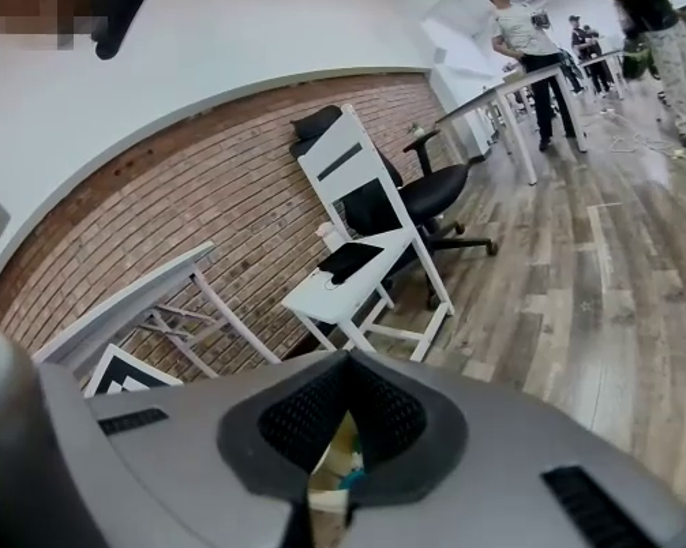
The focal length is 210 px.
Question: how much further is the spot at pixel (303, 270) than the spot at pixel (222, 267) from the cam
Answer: About 21.2 centimeters.

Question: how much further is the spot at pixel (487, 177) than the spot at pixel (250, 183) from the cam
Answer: About 65.6 centimeters.

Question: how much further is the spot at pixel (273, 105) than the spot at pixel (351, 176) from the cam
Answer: About 32.6 centimeters.

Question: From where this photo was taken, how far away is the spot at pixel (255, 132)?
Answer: About 95.1 centimeters.

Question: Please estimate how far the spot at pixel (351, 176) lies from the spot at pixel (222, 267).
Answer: About 73.0 centimeters.

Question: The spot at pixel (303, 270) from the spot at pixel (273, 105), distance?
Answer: About 102.5 centimeters.

